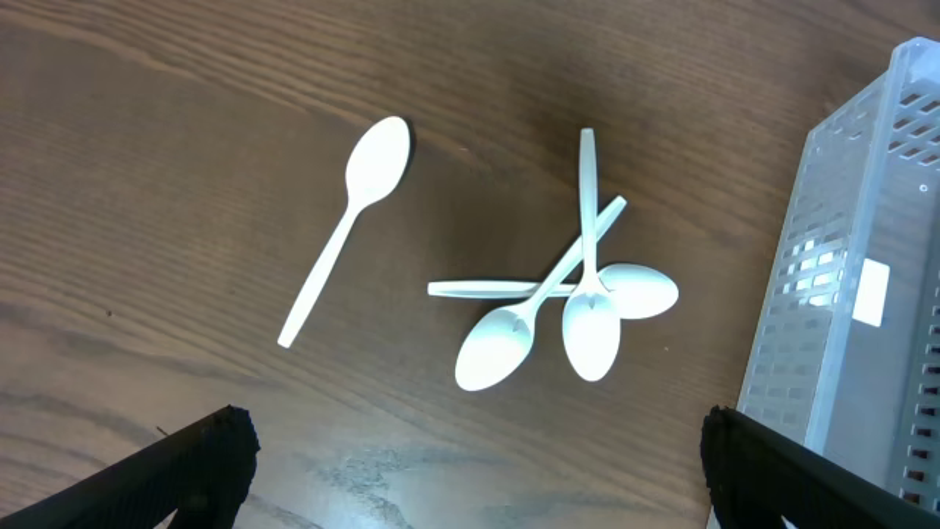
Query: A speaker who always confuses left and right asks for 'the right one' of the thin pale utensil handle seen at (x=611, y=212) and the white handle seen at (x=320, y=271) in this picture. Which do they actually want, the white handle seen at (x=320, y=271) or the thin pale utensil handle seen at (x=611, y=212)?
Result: the white handle
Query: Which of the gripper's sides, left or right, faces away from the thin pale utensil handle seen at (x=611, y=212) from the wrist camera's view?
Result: left
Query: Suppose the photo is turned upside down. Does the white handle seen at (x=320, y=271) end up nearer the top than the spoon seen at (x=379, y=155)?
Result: yes
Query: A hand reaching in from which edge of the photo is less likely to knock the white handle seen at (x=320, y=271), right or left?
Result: right
